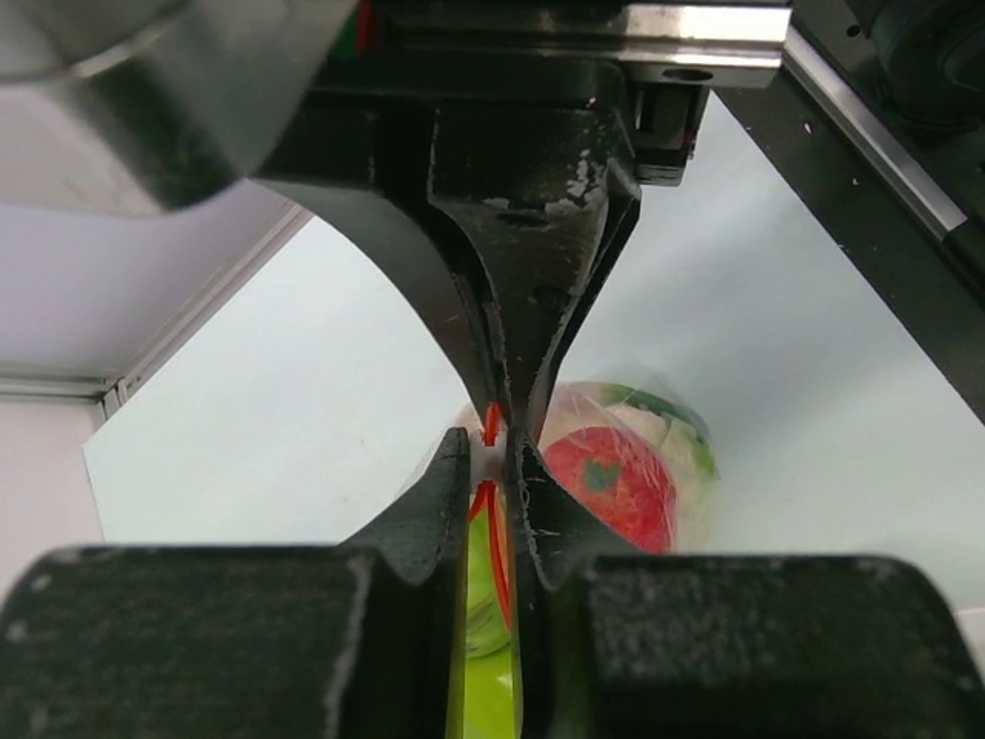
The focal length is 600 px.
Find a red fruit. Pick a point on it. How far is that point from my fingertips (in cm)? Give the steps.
Where the fingertips would meet: at (489, 433), depth ≈ 14.9 cm
Red fruit: at (604, 465), depth ≈ 23.0 cm
Forward = object depth - fingertip depth = 23.0 - 14.9 = 8.1 cm
Right of the fingertips ≈ 4.3 cm
Down from the fingertips ≈ 2.2 cm
Total distance = √(forward² + right² + down²) = √(8.1² + 4.3² + 2.2²) = 9.4 cm
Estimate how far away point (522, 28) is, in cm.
6.8
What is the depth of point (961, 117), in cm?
28.6
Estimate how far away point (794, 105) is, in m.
0.349
